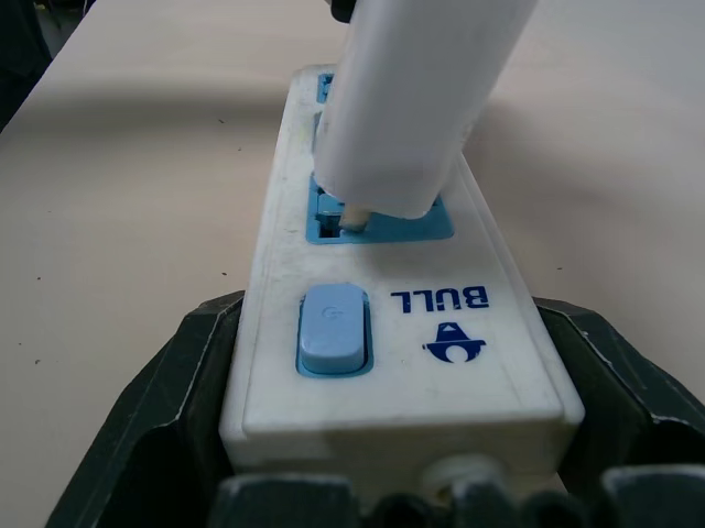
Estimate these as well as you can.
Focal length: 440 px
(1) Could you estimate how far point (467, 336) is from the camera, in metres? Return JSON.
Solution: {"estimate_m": 0.072}
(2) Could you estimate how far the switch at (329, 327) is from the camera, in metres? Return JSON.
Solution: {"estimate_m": 0.070}
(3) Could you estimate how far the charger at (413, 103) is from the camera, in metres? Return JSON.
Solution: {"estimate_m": 0.062}
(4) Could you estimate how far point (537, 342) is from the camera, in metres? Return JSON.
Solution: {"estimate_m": 0.070}
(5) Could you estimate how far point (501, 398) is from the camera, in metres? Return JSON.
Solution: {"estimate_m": 0.064}
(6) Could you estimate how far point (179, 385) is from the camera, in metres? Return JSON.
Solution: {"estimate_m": 0.061}
